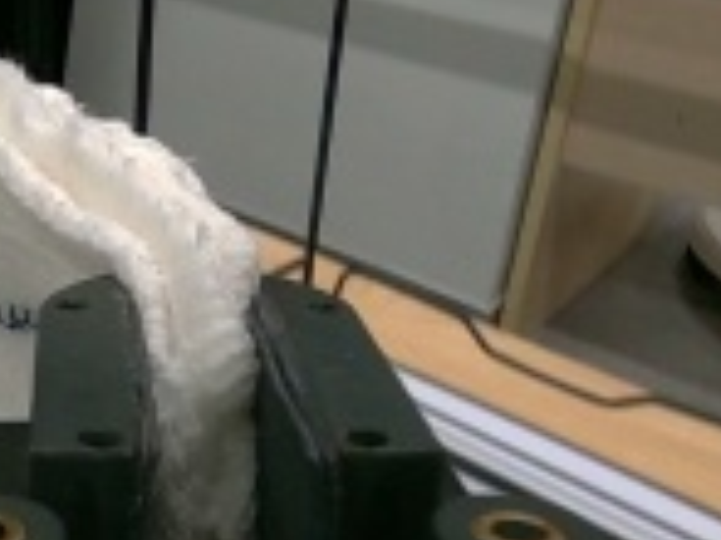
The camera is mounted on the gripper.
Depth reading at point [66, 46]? 1.62 meters from the camera.
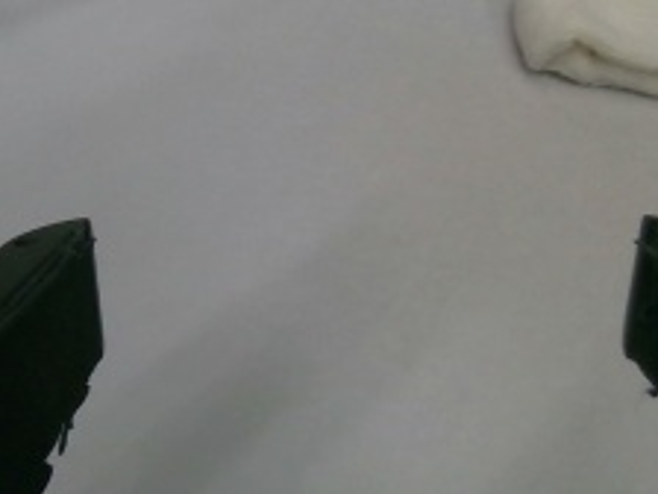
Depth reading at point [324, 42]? 0.22 meters from the camera.
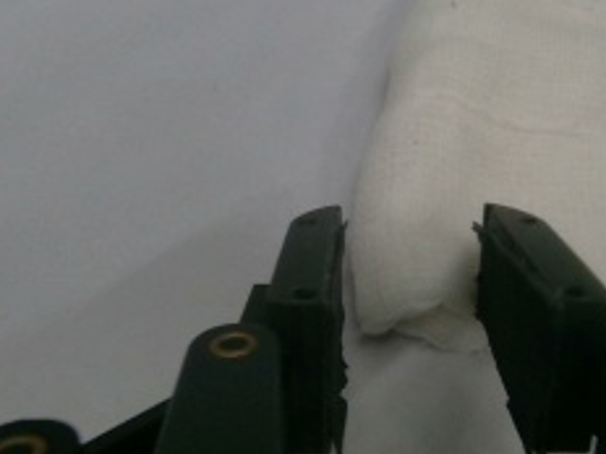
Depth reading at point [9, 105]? 0.13 meters from the camera.
